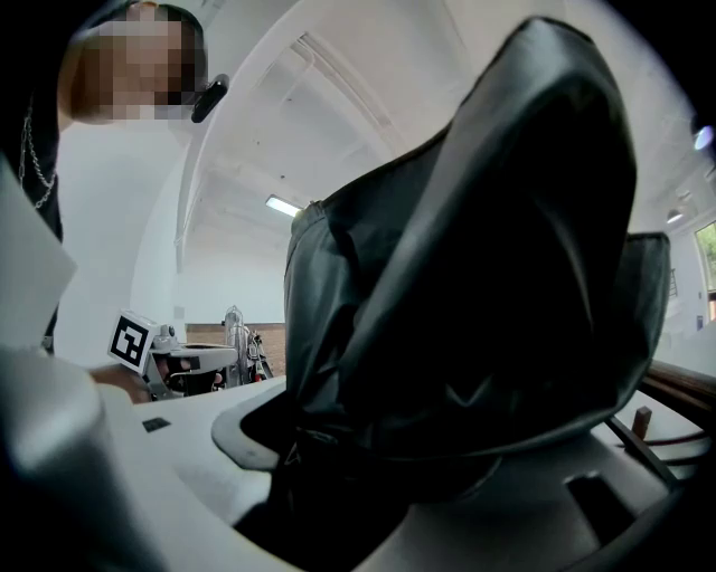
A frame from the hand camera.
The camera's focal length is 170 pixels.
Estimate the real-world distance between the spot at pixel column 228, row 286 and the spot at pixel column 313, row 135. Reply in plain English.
I'd say 2.48 meters.

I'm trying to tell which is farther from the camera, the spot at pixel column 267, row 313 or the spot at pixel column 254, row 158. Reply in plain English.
The spot at pixel column 267, row 313.

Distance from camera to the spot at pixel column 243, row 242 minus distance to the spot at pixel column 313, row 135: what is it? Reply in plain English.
1.00 meters behind.

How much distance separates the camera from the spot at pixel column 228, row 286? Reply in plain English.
2.32 meters from the camera.

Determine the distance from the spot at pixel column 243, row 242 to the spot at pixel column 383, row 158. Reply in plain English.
Close to 2.60 meters.

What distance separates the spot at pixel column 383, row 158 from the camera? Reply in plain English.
The camera is 1.98 meters from the spot at pixel column 383, row 158.

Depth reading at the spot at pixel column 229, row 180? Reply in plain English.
It's 1.69 meters away.

